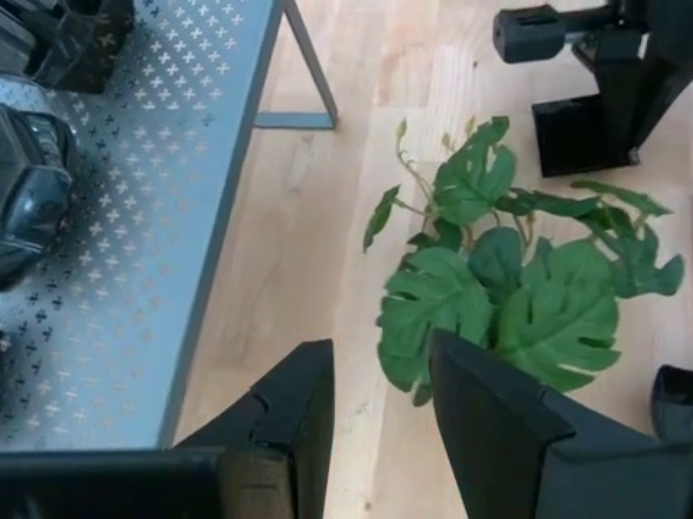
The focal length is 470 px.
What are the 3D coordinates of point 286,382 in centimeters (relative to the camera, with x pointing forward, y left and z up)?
(7.8, 1.0, -2.1)

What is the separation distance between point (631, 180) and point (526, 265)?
7.24 inches

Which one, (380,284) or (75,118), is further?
(380,284)

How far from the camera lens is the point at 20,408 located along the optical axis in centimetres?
20.9

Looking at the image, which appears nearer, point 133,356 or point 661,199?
point 133,356

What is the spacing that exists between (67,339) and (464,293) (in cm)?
18.4

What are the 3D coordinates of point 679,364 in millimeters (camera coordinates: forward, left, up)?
(293, -206, -65)

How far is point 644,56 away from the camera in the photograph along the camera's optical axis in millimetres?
282

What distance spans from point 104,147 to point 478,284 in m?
0.205

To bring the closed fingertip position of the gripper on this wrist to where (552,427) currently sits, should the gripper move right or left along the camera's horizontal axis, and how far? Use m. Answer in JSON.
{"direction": "right", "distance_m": 0.020}

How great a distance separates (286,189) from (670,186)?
28.3 cm

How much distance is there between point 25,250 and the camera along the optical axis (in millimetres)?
215

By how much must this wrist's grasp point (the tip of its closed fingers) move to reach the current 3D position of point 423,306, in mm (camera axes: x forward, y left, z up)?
(97, -27, 0)

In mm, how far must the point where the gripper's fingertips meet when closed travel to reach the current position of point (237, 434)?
53

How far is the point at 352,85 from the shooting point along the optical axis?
412 millimetres

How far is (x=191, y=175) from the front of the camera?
0.229m

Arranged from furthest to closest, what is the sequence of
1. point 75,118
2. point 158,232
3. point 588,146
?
point 588,146, point 75,118, point 158,232

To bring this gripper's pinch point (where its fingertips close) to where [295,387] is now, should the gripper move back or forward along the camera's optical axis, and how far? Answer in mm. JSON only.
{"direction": "back", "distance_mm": 34}

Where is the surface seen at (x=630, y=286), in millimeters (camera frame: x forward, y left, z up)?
(226, -135, -13)

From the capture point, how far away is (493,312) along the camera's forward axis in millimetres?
200

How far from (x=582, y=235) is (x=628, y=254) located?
0.346 feet

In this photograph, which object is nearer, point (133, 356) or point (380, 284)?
point (133, 356)

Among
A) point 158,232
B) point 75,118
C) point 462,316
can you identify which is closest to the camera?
point 462,316

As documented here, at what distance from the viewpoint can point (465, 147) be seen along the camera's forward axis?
0.279m

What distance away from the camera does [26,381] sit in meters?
0.213

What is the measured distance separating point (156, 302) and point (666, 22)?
0.928 ft

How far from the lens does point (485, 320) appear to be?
195mm
